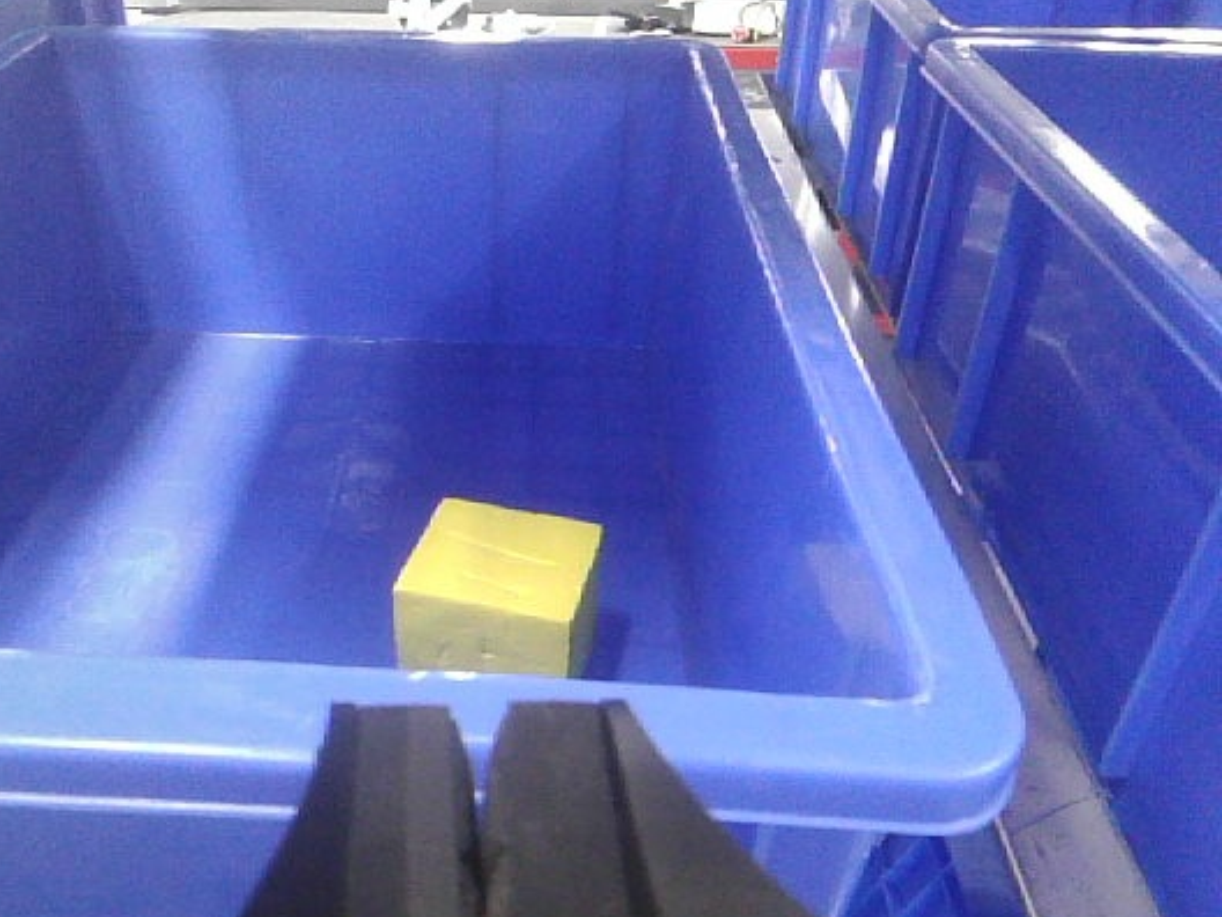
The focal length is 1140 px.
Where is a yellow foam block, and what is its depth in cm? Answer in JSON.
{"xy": [494, 589], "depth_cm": 37.7}
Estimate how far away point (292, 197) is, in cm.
61.9
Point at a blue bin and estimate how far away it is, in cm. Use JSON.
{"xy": [128, 385], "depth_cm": 61.0}
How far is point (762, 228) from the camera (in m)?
0.373
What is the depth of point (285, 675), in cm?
20.6
